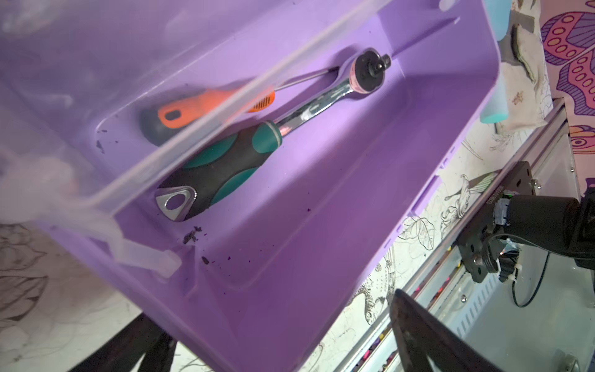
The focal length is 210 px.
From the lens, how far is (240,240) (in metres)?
0.152

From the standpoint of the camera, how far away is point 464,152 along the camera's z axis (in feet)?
0.904

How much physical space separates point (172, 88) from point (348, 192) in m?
0.136

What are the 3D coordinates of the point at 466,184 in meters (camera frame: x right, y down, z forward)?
(0.241, 0.002, 0.280)

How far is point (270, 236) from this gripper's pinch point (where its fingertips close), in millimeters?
67

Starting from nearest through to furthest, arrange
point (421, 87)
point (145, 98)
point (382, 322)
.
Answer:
point (145, 98), point (421, 87), point (382, 322)

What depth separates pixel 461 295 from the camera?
0.911 ft

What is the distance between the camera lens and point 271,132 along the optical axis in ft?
0.435

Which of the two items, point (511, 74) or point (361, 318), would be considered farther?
point (511, 74)

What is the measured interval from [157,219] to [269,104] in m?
0.100

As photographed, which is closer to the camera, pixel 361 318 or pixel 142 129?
pixel 142 129

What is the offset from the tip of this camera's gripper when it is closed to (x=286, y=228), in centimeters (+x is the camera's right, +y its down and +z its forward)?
(-0.2, -1.7, 6.9)

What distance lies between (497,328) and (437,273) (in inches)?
7.10

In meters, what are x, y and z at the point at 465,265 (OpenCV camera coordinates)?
(0.239, 0.105, 0.279)

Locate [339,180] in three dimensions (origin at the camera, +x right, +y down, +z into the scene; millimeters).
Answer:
(44, -2, 179)

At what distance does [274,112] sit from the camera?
5.98 inches

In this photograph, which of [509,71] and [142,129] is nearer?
[142,129]

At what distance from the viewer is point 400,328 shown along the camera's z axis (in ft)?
0.285

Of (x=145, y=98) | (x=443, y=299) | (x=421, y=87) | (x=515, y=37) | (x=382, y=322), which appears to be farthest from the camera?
(x=515, y=37)

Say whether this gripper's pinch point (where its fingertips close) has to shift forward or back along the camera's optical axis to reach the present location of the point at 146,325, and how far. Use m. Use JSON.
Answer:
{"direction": "back", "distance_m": 0.022}

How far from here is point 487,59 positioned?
0.490 ft

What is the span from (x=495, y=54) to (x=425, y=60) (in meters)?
0.045

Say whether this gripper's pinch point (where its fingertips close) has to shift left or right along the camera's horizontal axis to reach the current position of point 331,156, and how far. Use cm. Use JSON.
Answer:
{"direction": "right", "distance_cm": 3.6}

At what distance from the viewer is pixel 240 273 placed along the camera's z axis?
0.152 m

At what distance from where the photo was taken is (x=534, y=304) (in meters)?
0.366

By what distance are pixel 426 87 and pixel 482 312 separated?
0.319m

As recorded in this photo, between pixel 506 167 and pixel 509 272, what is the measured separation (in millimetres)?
155
